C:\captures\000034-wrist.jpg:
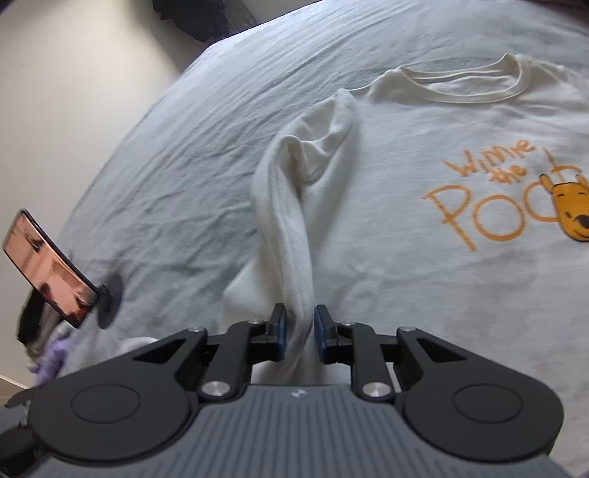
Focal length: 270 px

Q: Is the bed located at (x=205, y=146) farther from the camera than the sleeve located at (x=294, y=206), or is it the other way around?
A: the bed
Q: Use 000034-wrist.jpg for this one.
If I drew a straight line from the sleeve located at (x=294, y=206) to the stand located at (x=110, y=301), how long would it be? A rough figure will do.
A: about 31 centimetres
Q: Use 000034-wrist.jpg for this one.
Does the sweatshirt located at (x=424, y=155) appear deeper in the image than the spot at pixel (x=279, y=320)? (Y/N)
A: Y
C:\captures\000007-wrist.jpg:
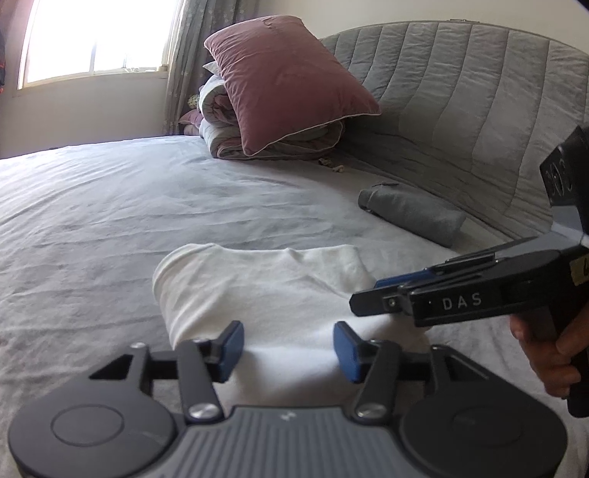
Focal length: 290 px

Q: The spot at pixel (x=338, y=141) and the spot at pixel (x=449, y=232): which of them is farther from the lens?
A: the spot at pixel (x=338, y=141)
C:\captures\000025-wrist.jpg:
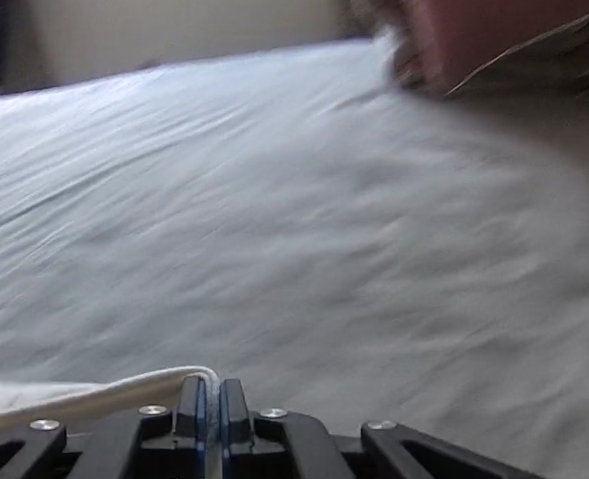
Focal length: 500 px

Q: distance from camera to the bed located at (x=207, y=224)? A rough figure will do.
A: about 49 centimetres
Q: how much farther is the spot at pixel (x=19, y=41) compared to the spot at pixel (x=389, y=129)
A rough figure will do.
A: about 153 centimetres
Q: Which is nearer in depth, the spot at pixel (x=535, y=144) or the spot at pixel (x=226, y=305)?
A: the spot at pixel (x=226, y=305)
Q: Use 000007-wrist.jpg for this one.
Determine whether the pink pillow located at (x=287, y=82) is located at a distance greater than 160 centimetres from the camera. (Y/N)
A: N
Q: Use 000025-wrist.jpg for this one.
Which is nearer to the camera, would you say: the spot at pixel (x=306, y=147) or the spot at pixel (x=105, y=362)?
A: the spot at pixel (x=105, y=362)
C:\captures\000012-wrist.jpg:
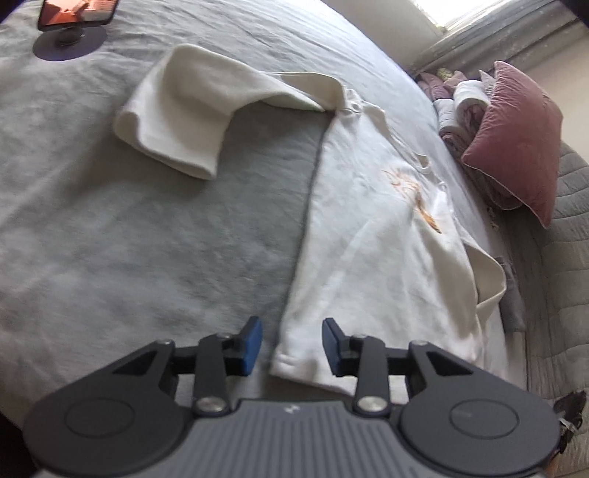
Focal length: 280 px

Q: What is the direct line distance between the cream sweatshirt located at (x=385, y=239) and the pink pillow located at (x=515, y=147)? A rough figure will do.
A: about 81 centimetres
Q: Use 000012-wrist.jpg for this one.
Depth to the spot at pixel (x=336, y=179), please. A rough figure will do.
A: about 26 centimetres
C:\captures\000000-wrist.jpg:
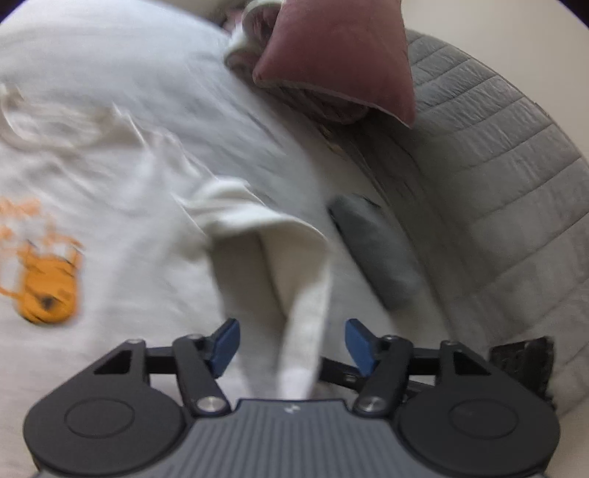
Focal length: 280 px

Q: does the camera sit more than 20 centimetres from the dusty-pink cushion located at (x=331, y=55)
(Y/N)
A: Y
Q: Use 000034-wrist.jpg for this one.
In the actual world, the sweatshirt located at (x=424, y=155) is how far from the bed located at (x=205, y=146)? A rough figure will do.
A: about 33 centimetres
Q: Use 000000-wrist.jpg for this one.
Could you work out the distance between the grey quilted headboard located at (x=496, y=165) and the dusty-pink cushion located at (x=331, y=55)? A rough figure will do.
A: about 51 centimetres
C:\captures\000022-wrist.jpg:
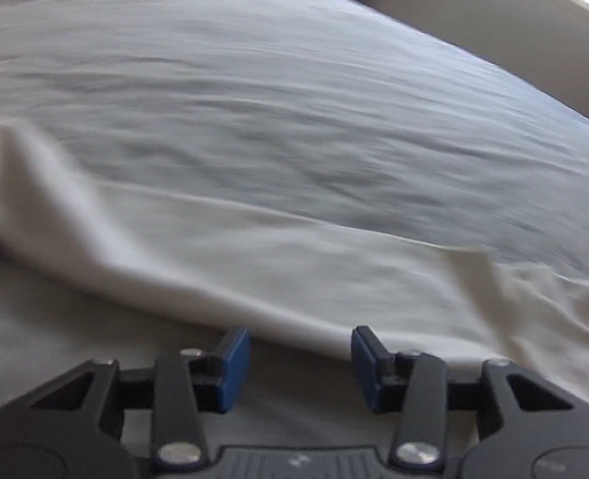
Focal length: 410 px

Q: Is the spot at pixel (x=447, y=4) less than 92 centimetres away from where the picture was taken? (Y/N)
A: N
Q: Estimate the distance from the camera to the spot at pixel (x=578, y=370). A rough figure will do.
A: about 22 centimetres
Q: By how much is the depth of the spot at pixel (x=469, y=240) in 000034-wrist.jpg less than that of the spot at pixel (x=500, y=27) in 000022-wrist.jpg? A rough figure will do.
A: 174 centimetres
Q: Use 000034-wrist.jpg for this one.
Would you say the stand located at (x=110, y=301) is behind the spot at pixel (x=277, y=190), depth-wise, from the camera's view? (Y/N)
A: Y
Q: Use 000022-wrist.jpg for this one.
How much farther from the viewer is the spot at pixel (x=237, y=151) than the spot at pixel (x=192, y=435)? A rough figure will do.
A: about 25 centimetres
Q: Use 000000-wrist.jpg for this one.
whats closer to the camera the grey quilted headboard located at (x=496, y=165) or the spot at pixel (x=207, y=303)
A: the spot at pixel (x=207, y=303)
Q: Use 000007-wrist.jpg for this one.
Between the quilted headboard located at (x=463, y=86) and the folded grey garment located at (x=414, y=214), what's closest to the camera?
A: the folded grey garment
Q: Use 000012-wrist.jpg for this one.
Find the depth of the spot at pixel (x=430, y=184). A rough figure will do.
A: about 47 centimetres
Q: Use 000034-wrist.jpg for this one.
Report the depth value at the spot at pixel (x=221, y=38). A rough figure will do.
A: about 171 centimetres
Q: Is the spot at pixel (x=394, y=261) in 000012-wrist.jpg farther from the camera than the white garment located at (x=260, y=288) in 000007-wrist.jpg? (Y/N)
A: Y
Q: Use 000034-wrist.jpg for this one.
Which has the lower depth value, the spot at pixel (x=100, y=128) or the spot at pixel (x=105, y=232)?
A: the spot at pixel (x=105, y=232)
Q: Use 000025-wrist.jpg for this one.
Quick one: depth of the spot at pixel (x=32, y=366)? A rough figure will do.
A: about 32 centimetres
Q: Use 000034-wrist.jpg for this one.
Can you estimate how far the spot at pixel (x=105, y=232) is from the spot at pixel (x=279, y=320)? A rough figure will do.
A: about 53 centimetres
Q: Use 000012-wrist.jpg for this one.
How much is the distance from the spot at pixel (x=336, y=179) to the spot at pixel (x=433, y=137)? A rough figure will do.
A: about 69 centimetres
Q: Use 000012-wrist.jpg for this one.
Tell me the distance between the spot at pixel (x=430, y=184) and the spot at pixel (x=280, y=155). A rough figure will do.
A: about 37 centimetres
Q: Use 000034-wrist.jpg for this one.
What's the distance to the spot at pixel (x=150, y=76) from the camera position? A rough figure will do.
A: about 155 centimetres
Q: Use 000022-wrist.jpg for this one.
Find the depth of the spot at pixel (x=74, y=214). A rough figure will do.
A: about 19 centimetres
